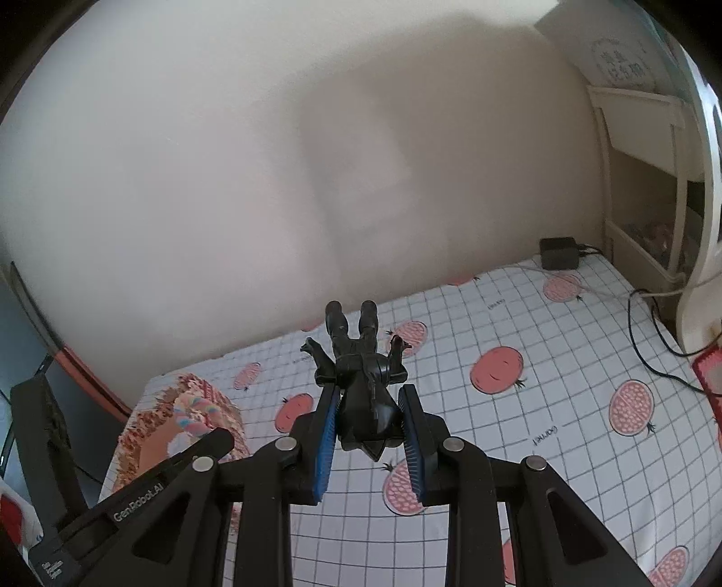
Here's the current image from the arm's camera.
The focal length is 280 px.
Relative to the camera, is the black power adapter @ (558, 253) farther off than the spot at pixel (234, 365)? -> no
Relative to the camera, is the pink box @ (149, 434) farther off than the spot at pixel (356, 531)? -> yes
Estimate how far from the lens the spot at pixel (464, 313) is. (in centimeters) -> 39.1 cm
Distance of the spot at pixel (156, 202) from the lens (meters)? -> 0.431 m
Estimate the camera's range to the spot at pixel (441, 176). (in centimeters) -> 41.5 cm
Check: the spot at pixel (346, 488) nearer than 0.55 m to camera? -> yes
